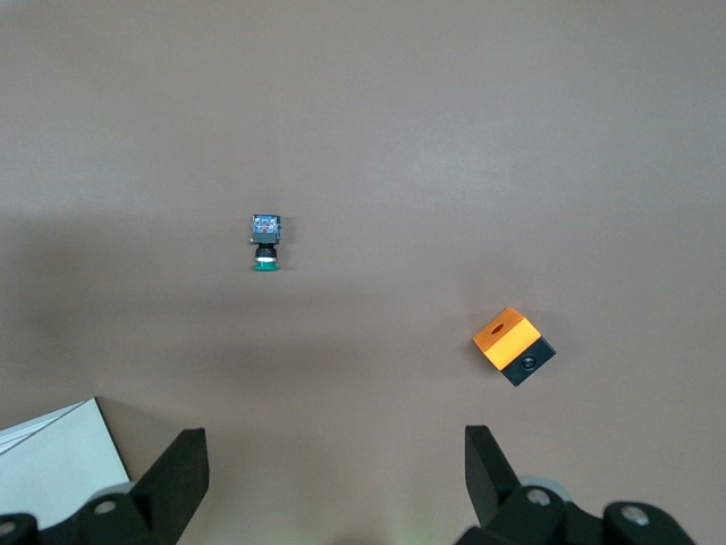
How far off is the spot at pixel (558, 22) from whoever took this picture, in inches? 23.2 in
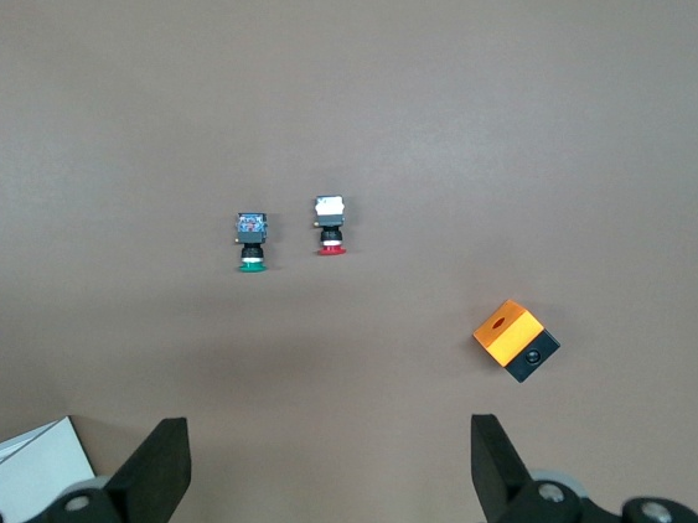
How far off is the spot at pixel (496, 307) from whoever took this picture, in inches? 26.4 in
